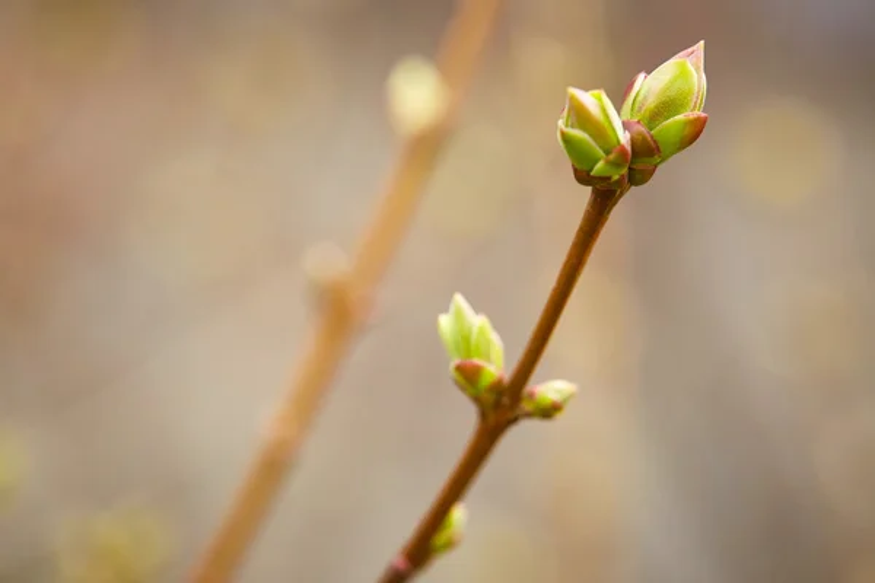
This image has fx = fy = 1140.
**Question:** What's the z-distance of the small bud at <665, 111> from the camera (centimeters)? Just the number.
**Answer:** 13.2

